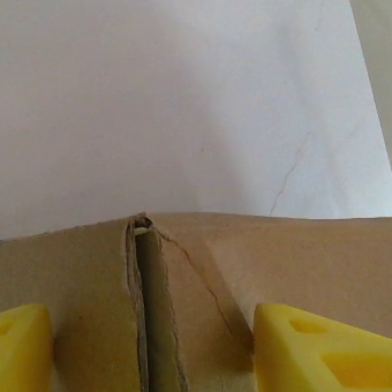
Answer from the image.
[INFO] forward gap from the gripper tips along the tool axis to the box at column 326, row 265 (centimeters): 2.4
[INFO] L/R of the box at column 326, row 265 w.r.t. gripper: right
